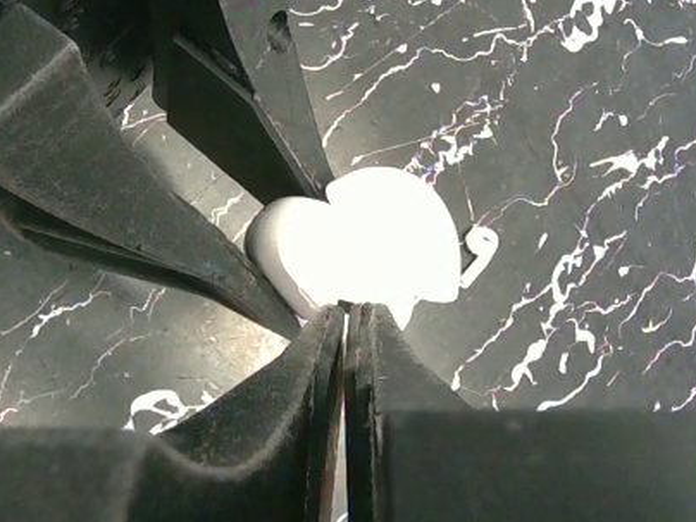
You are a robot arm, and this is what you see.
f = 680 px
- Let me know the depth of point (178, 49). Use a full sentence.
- In this image, the depth of point (178, 49) is roughly 14.8 centimetres.
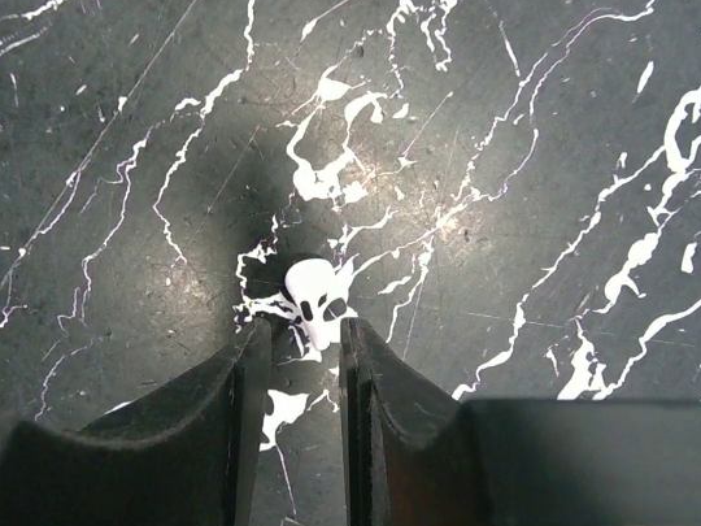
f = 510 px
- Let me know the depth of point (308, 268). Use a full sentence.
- In this image, the depth of point (308, 268) is roughly 17.3 centimetres.
